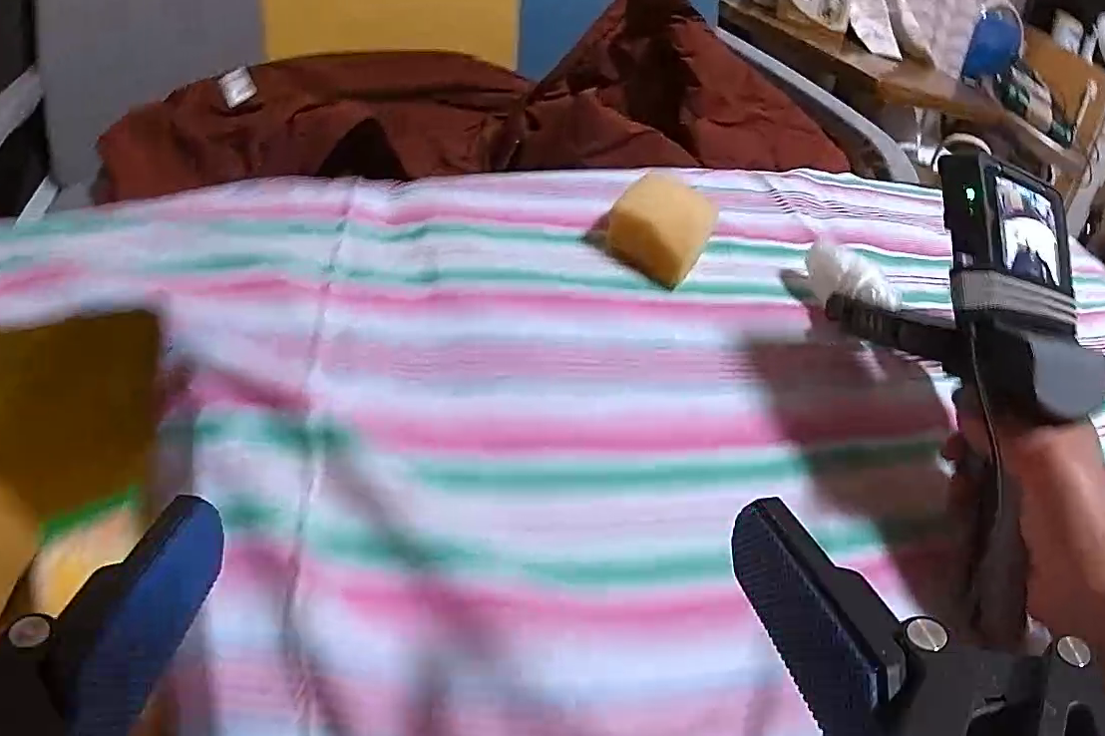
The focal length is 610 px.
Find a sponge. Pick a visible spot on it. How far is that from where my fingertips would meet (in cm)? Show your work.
Where the fingertips would meet: pixel (474, 480), depth ~ 13.1 cm
Sponge: pixel (657, 229), depth ~ 34.5 cm
Ahead = object depth - fingertip depth = 34.5 - 13.1 = 21.4 cm
Right of the fingertips ~ 10.7 cm
Down from the fingertips ~ -8.8 cm
Straight-line distance = sqrt(ahead**2 + right**2 + down**2) = sqrt(21.4**2 + 10.7**2 + (-8.8)**2) = 25.5 cm
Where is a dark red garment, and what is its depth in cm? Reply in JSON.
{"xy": [480, 113], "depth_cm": 84.6}
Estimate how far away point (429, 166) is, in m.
0.77
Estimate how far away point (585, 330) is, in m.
0.32
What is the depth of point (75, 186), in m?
0.81
